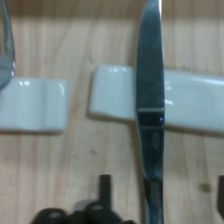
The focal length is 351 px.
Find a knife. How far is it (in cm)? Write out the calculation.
Pixel: (150, 98)
Edges: (136, 116), (164, 116)
Apparent size = 164 - 136 = 28 px
Actual size ≈ 1.7 cm
Distance from the camera = focal length × actual size / apparent size = 351 × 1.7 / 28 = 21.3 cm
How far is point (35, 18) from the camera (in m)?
0.24
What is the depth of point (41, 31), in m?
0.24
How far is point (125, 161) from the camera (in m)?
0.23
